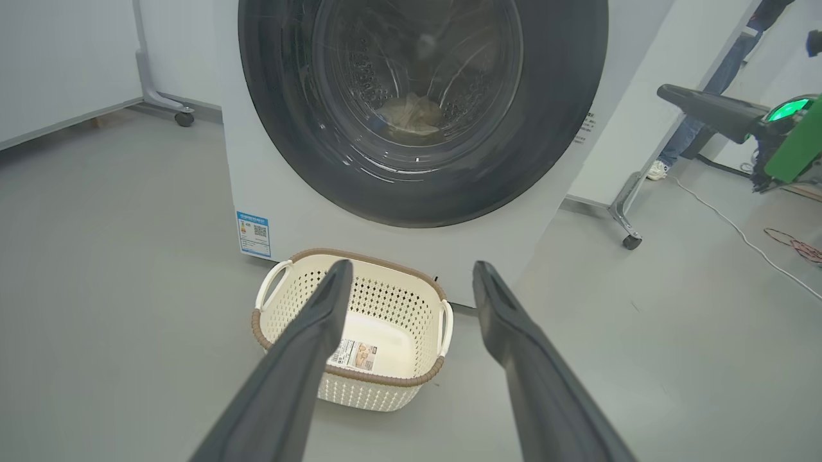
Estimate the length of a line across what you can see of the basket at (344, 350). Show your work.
Physical size ≈ 24.7 cm
Opposite edges: (330, 401), (371, 258)
Size in the image = √((371 - 330)² + (401 - 258)²) = 149 px
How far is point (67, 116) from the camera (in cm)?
91.9
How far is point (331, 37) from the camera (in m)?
0.46
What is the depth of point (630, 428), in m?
0.58
